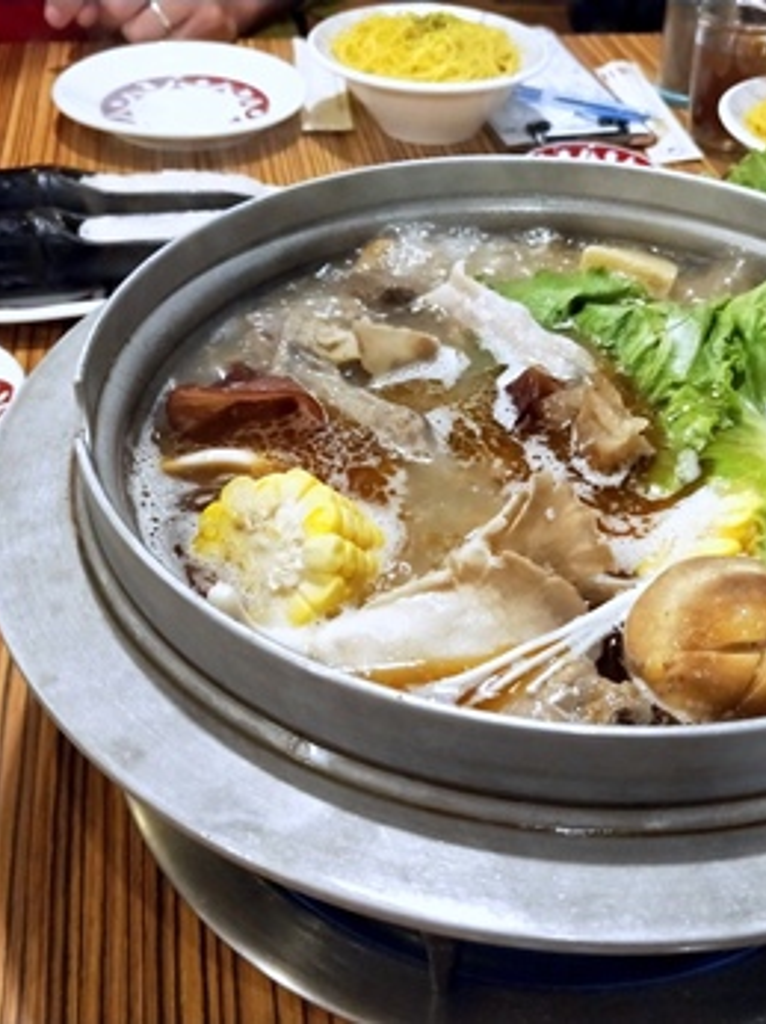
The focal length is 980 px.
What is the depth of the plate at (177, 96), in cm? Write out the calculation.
Opposite edges: (51, 96), (304, 96)
Physical size ≈ 17.6 cm
Size in the image = 304 - 51 = 253 px
Depth = focal length × physical size / size in the image = 980 × 17.6 / 253 = 68.2 cm
